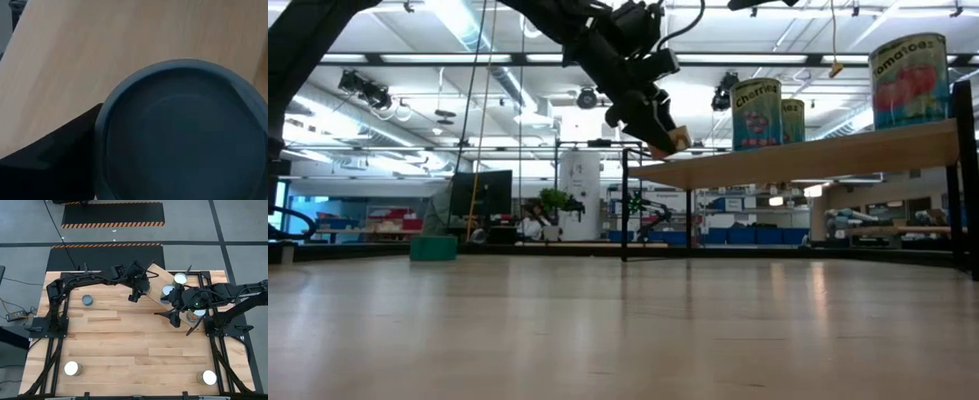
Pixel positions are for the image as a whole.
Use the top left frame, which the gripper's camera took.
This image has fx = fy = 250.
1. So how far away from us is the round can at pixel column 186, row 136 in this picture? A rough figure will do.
The depth is 8 centimeters.
